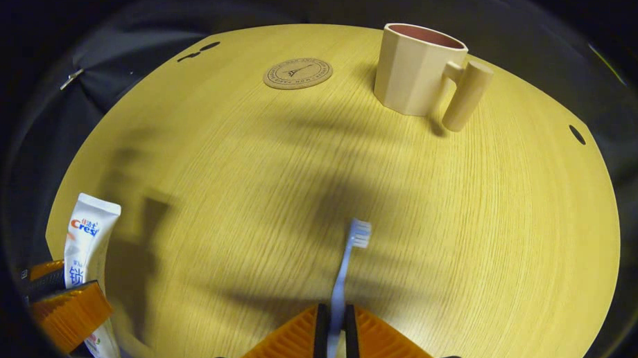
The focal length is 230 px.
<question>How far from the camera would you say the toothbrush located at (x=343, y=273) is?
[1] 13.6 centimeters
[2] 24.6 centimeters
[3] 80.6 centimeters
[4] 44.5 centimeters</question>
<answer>[1] 13.6 centimeters</answer>
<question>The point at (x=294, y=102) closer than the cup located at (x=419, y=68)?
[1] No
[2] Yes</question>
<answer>[1] No</answer>
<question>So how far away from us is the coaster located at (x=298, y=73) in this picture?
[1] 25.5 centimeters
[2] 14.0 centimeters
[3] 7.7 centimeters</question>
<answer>[1] 25.5 centimeters</answer>
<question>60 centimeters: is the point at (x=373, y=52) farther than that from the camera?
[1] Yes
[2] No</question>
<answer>[2] No</answer>
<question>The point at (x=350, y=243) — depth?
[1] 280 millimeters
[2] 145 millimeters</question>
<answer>[2] 145 millimeters</answer>
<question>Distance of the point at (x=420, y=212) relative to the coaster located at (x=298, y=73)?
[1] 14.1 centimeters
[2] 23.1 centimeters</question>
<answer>[2] 23.1 centimeters</answer>
